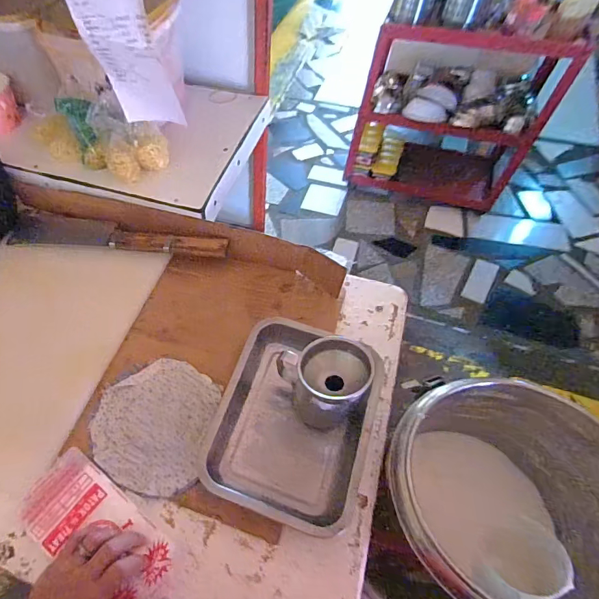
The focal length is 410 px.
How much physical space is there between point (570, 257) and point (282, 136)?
143.2 centimetres

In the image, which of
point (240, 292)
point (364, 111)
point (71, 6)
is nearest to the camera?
point (71, 6)

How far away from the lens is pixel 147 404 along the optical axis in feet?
1.727

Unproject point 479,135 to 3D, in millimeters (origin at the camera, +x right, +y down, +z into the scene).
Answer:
(697, -650, 1847)

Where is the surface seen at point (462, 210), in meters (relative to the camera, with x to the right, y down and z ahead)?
(0.676, -0.370, 1.945)

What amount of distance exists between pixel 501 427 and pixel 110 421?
598 mm

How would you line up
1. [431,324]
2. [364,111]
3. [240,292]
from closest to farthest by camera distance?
[240,292] < [431,324] < [364,111]

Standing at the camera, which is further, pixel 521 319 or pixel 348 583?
pixel 521 319

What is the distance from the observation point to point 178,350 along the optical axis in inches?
23.40

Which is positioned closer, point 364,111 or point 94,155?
point 94,155

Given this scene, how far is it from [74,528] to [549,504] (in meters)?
0.643

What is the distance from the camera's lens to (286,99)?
2.564m

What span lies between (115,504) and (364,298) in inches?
18.68

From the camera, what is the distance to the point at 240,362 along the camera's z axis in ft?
1.802

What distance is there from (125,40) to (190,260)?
12.27 inches

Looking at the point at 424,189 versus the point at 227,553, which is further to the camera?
the point at 424,189

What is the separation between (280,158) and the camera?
2.143 meters

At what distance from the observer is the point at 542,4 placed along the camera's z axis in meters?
1.515

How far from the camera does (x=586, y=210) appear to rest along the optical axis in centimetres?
200.4

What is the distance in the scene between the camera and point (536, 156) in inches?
90.36

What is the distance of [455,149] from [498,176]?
0.209 m

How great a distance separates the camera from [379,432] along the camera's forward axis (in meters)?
0.558

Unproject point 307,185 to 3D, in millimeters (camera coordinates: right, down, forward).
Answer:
(13, -537, 2030)
